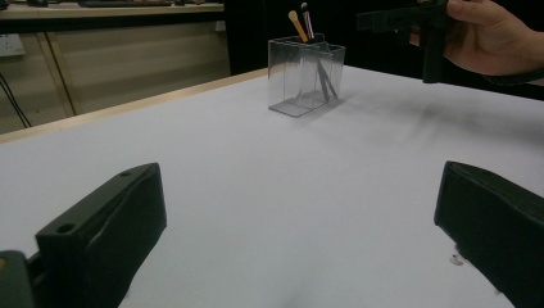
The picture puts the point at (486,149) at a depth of 34.6 cm.
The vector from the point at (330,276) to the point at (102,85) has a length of 155.7 cm.
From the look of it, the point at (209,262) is 19.2 cm from the camera.
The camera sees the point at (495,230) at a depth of 7.3 cm.
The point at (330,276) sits 18.5 cm from the camera.
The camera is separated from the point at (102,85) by 138.7 cm.
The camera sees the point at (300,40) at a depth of 44.1 cm.
